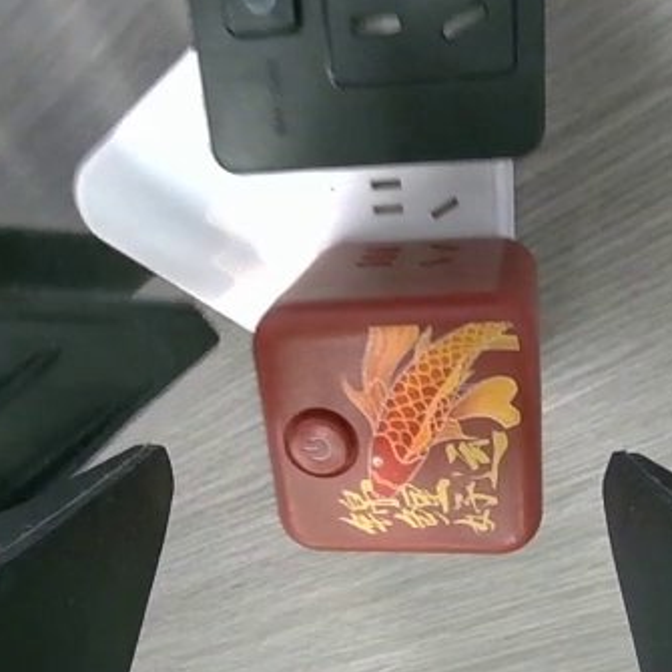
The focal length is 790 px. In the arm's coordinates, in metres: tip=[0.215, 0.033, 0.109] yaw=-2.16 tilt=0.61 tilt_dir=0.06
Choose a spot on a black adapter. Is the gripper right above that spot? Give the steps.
Black adapter: pixel (368, 17)
Spot straight below the gripper: (395, 447)
Gap right in the picture ≈ -0.005 m
Gap up in the picture ≈ 0.078 m
Picture right, in the arm's axes = (cos(yaw), sin(yaw)) = (cos(-2.16), sin(-2.16)) = (-0.556, -0.831)
Picture up, in the arm's axes = (-sin(yaw), cos(yaw)) = (0.831, -0.556)
Move = gap right · picture right + gap up · picture up = -0.005 · (-0.556, -0.831) + 0.078 · (0.831, -0.556) = (0.068, -0.039) m
Target = tip + move = (0.215, 0.033) + (0.068, -0.039) = (0.283, -0.006) m
Distance to move = √(0.068² + (-0.039)²) = 0.078 m
Lined up (within 0.02 m)? 0.078 ≥ 0.02, so no
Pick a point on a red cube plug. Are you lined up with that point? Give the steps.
Red cube plug: pixel (406, 398)
Spot straight below the gripper: (395, 447)
Gap right in the picture ≈ 0.001 m
Gap up in the picture ≈ 0.011 m
Picture right, in the arm's axes = (cos(yaw), sin(yaw)) = (cos(-2.16), sin(-2.16)) = (-0.556, -0.831)
Picture up, in the arm's axes = (-sin(yaw), cos(yaw)) = (0.831, -0.556)
Move = gap right · picture right + gap up · picture up = 0.001 · (-0.556, -0.831) + 0.011 · (0.831, -0.556) = (0.009, -0.007) m
Target = tip + move = (0.215, 0.033) + (0.009, -0.007) = (0.224, 0.026) m
Distance to move = √(0.009² + (-0.007)²) = 0.011 m
Lined up (within 0.02 m)? 0.011 < 0.02, so yes
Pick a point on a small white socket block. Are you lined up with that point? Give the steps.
Small white socket block: pixel (185, 207)
Spot straight below the gripper: (395, 447)
Gap right in the picture ≈ -0.082 m
Gap up in the picture ≈ 0.032 m
Picture right, in the arm's axes = (cos(yaw), sin(yaw)) = (cos(-2.16), sin(-2.16)) = (-0.556, -0.831)
Picture up, in the arm's axes = (-sin(yaw), cos(yaw)) = (0.831, -0.556)
Move = gap right · picture right + gap up · picture up = -0.082 · (-0.556, -0.831) + 0.032 · (0.831, -0.556) = (0.072, 0.050) m
Target = tip + move = (0.215, 0.033) + (0.072, 0.050) = (0.287, 0.083) m
Distance to move = √(0.072² + 0.050²) = 0.088 m
Lined up (within 0.02 m)? 0.088 ≥ 0.02, so no
